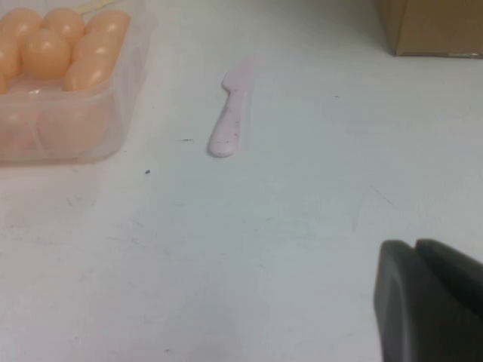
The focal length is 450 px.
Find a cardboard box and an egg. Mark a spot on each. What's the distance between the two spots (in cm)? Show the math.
Cardboard box: pixel (443, 28), depth ≈ 43.5 cm
Egg: pixel (46, 50), depth ≈ 40.6 cm
Gap across the image ≈ 36.4 cm
Depth gap = 43.5 − 40.6 = 2.9 cm
Total distance = √(gap across the image² + depth gap²) = √(36.4² + 2.9²) = 36.5 cm
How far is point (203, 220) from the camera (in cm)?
30.3
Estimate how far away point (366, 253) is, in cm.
27.7
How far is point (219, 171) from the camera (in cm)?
33.9
